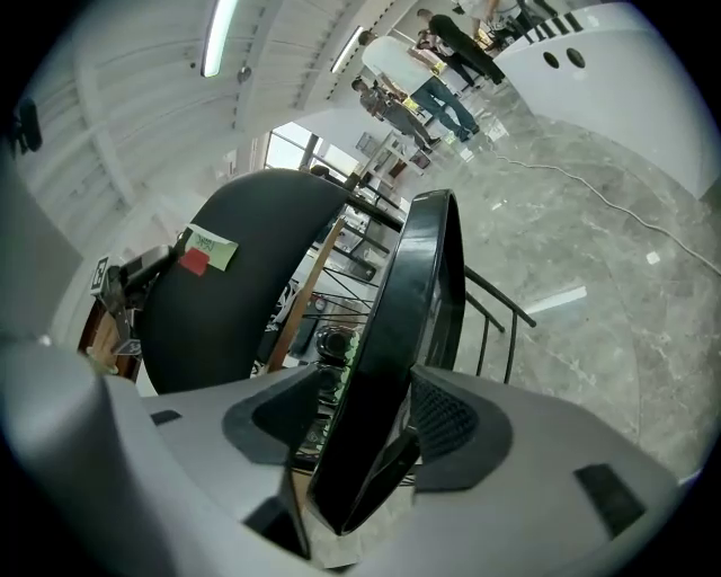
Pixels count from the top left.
Operator: Find out if point (391, 187) is farther than 5 metres from the camera
Yes or no?
Robot: no
Operator: How far is point (337, 357) from where the picture was taken (m)? Digits only.
Robot: 1.32
Operator: Point (386, 130) is further than point (414, 152) by how much (m)? Digits only.
Robot: 1.94
Operator: Estimate the distance between the camera and point (473, 340). I need it in m. Digits only.
Robot: 0.69
Operator: Let me know the depth of point (350, 149). I need it in m. Digits only.
Robot: 4.98
Operator: what depth is point (354, 127) at
I need it in m. Digits only.
Robot: 4.32
